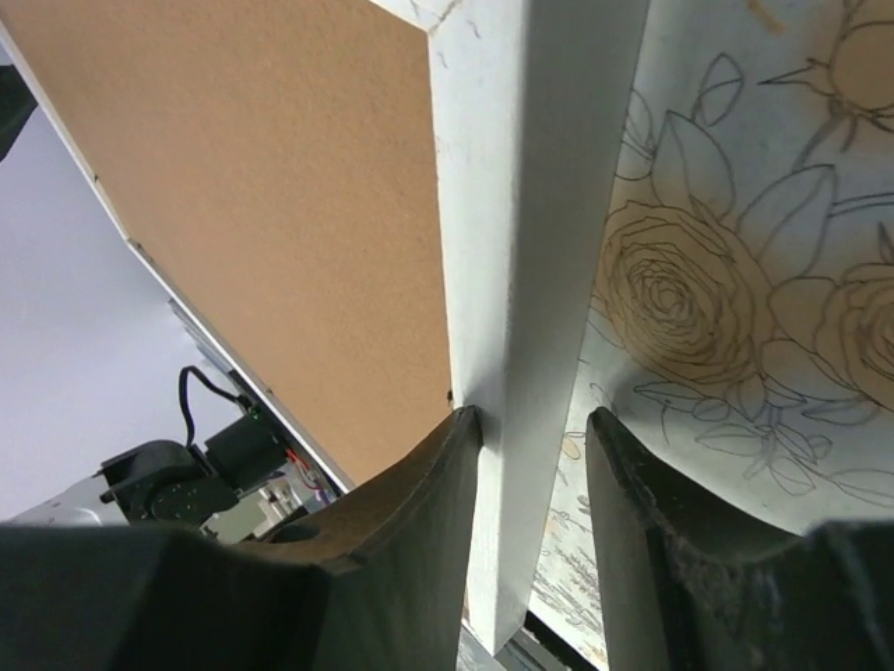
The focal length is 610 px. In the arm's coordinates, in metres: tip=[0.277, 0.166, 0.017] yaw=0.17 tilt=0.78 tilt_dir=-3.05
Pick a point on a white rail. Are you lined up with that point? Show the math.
White rail: at (525, 211)
Going straight down, the gripper lands at: (531, 416)
Offset right in the picture: about 0.004 m
Offset up in the picture: about 0.063 m
Picture right, in the arm's axes = (cos(yaw), sin(yaw)) = (cos(0.17), sin(0.17)) = (0.986, 0.169)
Picture up, in the arm's axes = (-sin(yaw), cos(yaw)) = (-0.169, 0.986)
Move = offset right * picture right + offset up * picture up = 0.004 * (0.986, 0.169) + 0.063 * (-0.169, 0.986) = (-0.007, 0.063) m
New position = tip + move = (0.277, 0.166) + (-0.007, 0.063) = (0.270, 0.229) m
Length of the move = sqrt((-0.007)^2 + 0.063^2) = 0.063 m
Lined up (within 0.02 m)? 0.063 >= 0.02, so no
